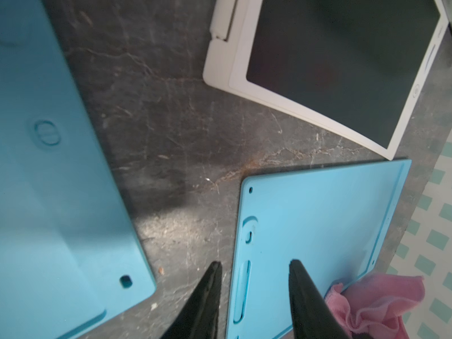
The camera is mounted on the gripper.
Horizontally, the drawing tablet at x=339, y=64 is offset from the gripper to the right.
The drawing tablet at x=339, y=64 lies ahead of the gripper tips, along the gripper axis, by 3.7 inches.
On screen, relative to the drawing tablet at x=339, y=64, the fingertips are lower.
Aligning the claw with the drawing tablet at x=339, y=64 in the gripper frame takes 2.5 inches to the right and 3.4 inches up.
